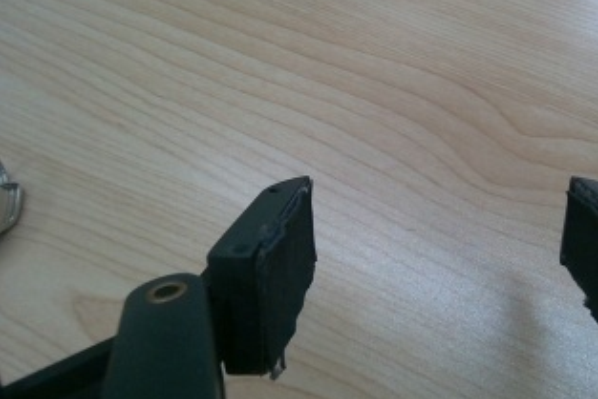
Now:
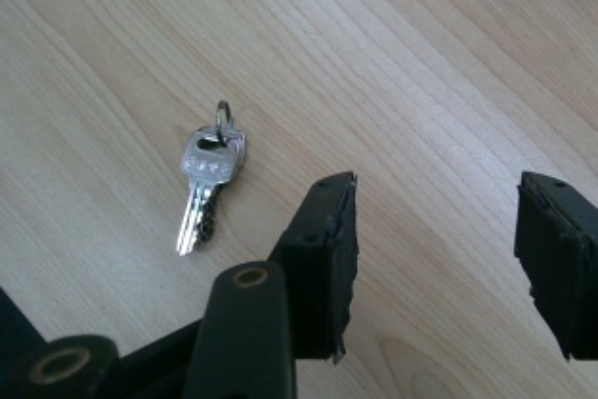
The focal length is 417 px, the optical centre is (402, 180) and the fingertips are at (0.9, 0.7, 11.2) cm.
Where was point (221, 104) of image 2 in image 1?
out of view
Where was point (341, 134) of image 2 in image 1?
[148, 155]
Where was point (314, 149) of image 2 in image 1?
[116, 180]
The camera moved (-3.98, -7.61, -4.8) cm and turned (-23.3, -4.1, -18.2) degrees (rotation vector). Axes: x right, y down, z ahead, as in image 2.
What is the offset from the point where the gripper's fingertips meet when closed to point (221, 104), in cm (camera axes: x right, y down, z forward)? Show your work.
Same point in image 1: out of view, so can't triangulate
Estimated depth ≈ 18.7 cm
Right of the camera = (x − centre x) × depth ÷ focal length = (221 − 402) × 18.7 ÷ 417 = -8.1 cm
Down from the camera = (y − centre y) × depth ÷ focal length = (104 − 180) × 18.7 ÷ 417 = -3.4 cm
From the fingertips = (right, down, depth) − fingertips = (-8.1, -3.4, 18.7) − (0.9, 0.7, 11.2) = (-9.0, -4.1, 7.5) cm
Between the fingers? no
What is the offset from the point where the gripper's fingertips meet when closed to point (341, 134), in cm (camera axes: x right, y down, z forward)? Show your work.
Same point in image 1: (148, 155)
Lens distortion: small
With the camera's turn undone = (148, 155) rotated by (23.3, 4.1, 18.2) degrees = (202, -110)
Parallax in y = -110 − 134 = -244 px
Pixels from centre = -110 − 180 = -290 px
Depth = (focal length × move down − pixels from centre × move ahead) ÷ parallax = (417 × (-7.61) − (-290) × (-4.8)) ÷ (-244) = (-3173.37 − 1392) ÷ (-244) = -4565.37 ÷ (-244) = 18.7 cm
Right of the camera = (x − centre x) × depth ÷ focal length = (341 − 402) × 18.7 ÷ 417 = -2.7 cm
Down from the camera = (y − centre y) × depth ÷ focal length = (134 − 180) × 18.7 ÷ 417 = -2.1 cm
From the fingertips = (right, down, depth) − fingertips = (-2.7, -2.1, 18.7) − (0.9, 0.7, 11.2) = (-3.6, -2.8, 7.5) cm
Between the fingers? no
